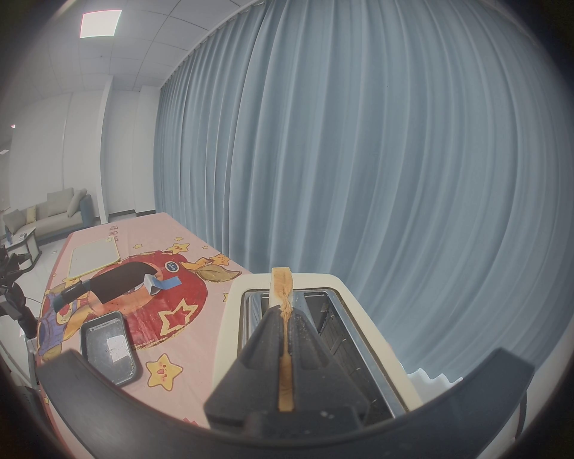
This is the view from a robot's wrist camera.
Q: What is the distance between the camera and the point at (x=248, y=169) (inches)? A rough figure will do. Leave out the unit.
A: 40
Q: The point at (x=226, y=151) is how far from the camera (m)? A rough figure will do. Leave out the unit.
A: 1.06
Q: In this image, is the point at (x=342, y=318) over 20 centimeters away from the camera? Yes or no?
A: no
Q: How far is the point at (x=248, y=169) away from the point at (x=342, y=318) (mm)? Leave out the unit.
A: 1064
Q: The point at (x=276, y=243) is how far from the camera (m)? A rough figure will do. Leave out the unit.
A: 0.99
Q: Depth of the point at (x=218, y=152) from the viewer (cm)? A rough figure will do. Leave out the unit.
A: 111
